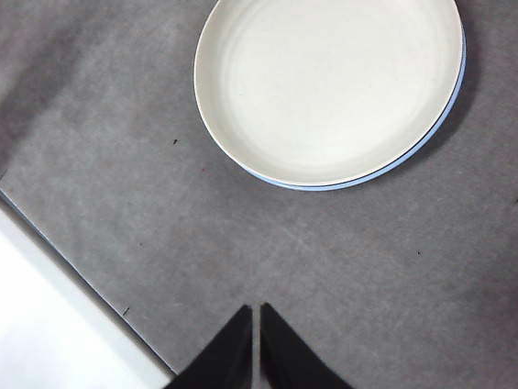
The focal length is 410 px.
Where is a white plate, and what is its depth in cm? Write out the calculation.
Position in the image: (318, 92)
Edge pixels: (196, 94), (456, 94)
Size in the image = 456 - 196 = 260 px
Actual size ~ 19.9 cm
Distance from the camera = focal length * actual size / size in the image = 410 * 19.9 / 260 = 31.4 cm
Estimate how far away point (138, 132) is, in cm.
40.4
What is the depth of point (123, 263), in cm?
37.6
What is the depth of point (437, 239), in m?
0.291
